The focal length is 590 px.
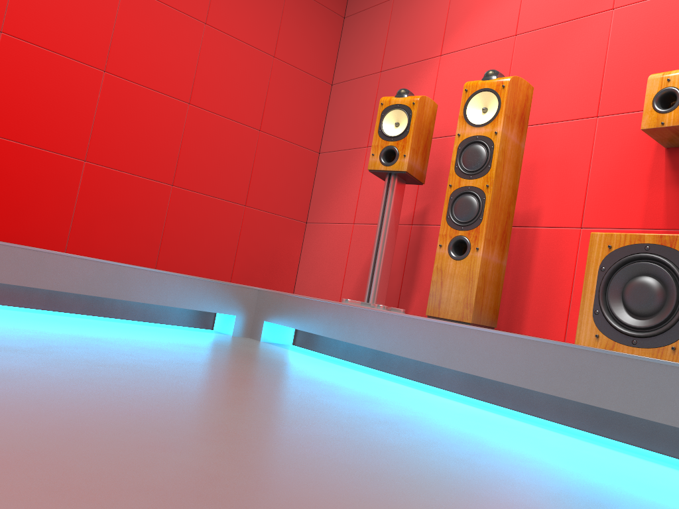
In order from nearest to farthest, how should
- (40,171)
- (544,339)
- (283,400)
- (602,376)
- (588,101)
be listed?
(283,400)
(602,376)
(544,339)
(588,101)
(40,171)

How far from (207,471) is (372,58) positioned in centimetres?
348

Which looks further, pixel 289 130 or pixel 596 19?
pixel 289 130

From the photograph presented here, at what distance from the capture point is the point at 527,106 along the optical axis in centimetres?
246

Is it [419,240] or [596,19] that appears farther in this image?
[419,240]

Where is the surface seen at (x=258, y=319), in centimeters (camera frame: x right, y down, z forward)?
(-39, 32, 287)

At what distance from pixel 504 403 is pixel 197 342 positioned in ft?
3.81

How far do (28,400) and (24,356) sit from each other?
444 mm

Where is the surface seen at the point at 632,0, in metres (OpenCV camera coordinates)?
(1.28, -1.11, 2.56)

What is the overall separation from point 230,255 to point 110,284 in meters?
1.29

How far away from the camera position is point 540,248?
105 inches

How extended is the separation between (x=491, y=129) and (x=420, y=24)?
155cm

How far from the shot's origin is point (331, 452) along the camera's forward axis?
3.28 ft

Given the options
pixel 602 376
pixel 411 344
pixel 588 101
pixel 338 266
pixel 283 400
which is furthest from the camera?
pixel 338 266

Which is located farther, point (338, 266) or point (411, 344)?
point (338, 266)

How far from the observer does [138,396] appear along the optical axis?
1161 millimetres

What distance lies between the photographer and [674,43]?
239 centimetres

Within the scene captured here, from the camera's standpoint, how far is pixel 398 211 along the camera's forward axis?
2822 millimetres

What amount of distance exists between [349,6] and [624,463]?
3.64m

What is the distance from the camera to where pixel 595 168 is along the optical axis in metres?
2.54

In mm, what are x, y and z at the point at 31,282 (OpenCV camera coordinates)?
(-1188, 109, 2267)

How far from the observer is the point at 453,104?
3.24 metres

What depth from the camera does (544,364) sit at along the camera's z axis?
1.70m
